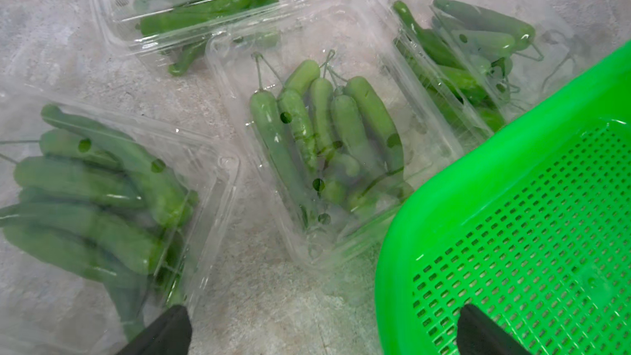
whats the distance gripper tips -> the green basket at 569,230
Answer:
~0.250 meters.
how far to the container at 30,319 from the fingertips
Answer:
~0.217 meters.
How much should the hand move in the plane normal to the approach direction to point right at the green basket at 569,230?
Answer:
Right by 0.206 meters, then down by 0.071 meters.
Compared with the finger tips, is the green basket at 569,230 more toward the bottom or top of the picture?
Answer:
Top.
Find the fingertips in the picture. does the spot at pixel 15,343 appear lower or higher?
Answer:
Lower.
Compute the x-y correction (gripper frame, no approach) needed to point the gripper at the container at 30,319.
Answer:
Left by 0.192 meters, then down by 0.084 meters.
